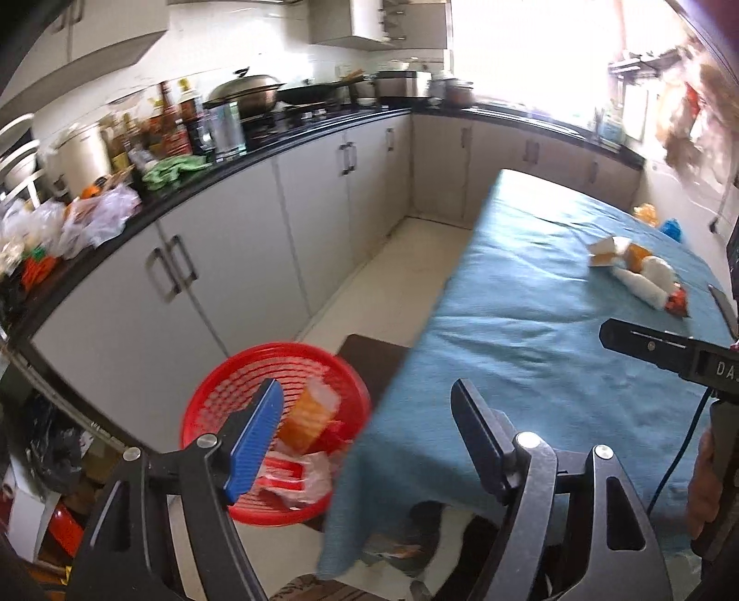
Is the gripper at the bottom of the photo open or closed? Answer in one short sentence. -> The gripper is open.
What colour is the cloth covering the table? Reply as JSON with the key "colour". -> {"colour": "blue"}
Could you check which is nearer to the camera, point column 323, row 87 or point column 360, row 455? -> Point column 360, row 455 is in front.
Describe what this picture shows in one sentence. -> A wide-angle view of a kitchen shows pale cabinets under a dark, cluttered counter, a cloth-covered table on the right, and a round basket with packets in it beyond the dark jaws of a gripper.
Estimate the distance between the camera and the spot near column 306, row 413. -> About 31cm.
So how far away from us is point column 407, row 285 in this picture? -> Around 138cm.
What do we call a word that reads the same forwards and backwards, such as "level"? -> A palindrome
